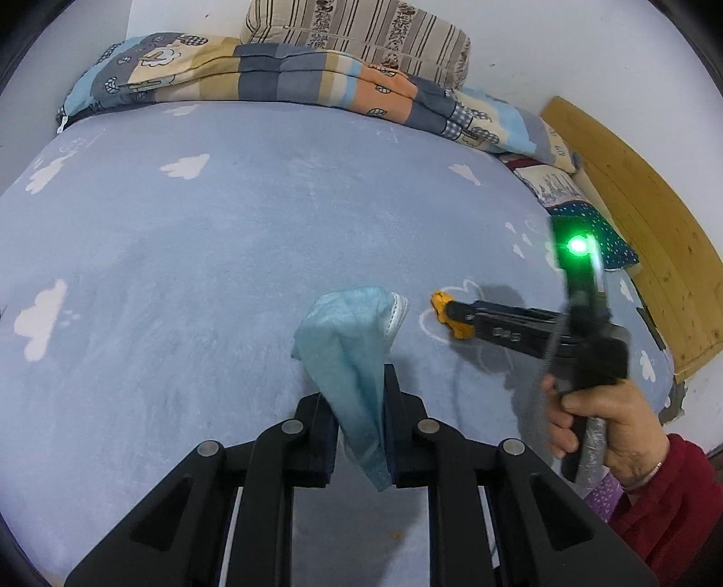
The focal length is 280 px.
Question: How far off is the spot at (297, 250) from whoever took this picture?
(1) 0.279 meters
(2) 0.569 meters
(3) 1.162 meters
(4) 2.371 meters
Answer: 1

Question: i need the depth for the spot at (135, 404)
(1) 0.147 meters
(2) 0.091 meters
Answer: 1

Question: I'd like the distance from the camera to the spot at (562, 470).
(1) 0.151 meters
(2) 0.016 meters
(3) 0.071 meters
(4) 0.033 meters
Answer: 1

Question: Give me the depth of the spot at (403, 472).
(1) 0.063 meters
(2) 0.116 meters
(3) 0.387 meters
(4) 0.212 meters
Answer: 1

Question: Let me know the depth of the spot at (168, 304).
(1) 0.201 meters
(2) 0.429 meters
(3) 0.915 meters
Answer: 1

